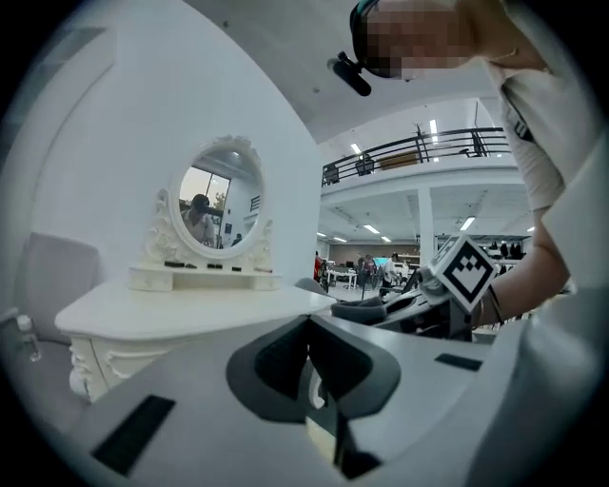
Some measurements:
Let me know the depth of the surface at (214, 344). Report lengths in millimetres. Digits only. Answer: 297
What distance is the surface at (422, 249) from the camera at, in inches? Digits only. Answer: 75.5
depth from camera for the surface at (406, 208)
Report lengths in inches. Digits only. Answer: 123.8
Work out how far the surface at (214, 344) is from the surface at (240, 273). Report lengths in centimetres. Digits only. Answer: 37.8
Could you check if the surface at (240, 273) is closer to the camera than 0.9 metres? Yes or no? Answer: yes
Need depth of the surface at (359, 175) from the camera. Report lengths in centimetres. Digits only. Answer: 314.7
